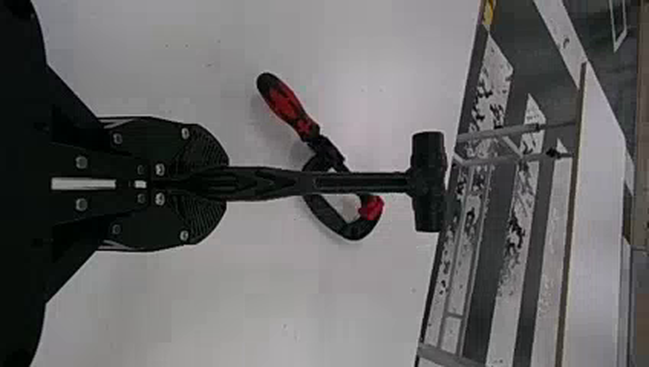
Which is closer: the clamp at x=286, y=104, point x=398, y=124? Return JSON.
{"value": "clamp at x=286, y=104"}
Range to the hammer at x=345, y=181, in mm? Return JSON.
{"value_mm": 225}
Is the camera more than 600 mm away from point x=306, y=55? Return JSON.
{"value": false}
